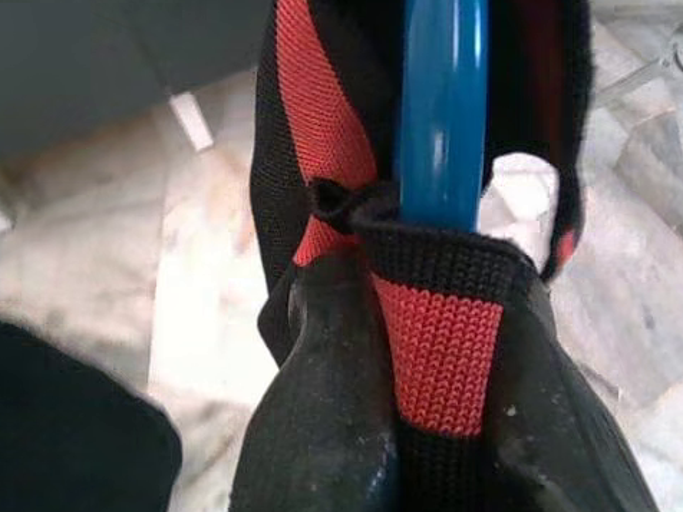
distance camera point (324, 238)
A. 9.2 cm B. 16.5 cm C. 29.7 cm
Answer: A
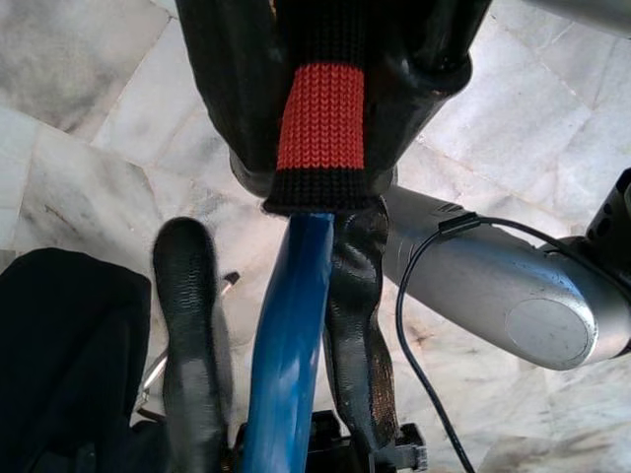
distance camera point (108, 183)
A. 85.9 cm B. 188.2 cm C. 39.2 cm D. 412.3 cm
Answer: A
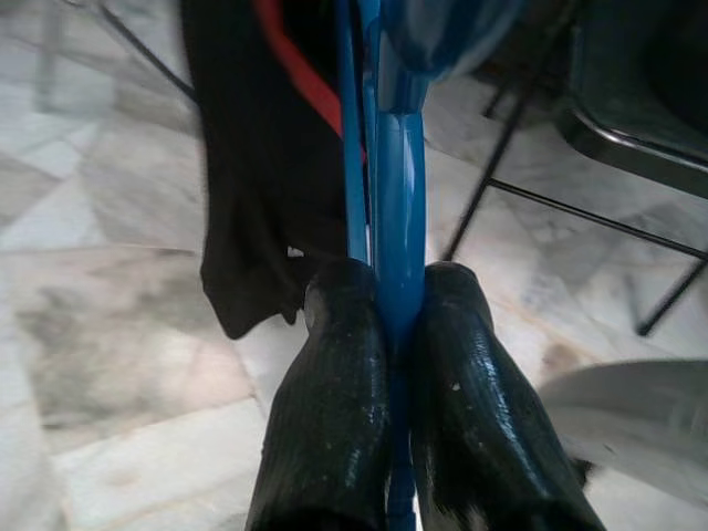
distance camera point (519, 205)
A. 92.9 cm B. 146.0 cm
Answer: A
